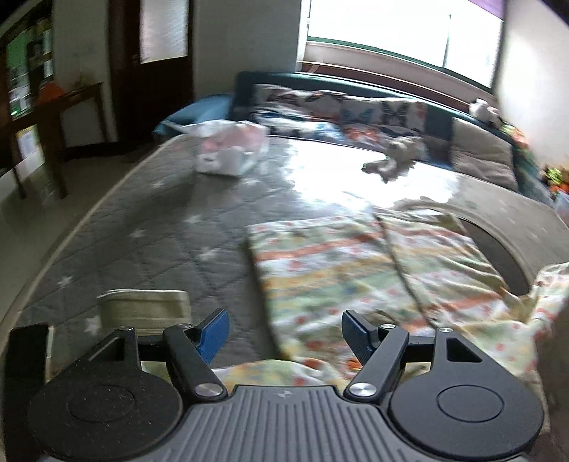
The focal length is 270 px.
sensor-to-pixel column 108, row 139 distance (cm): 193.0
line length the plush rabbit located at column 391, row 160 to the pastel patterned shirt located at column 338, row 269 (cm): 32.7
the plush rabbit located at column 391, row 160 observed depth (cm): 48.4
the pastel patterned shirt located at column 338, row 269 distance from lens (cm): 28.1
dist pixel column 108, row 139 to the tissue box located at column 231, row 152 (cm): 238.3
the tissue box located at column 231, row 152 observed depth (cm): 39.3
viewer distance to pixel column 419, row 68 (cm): 179.0
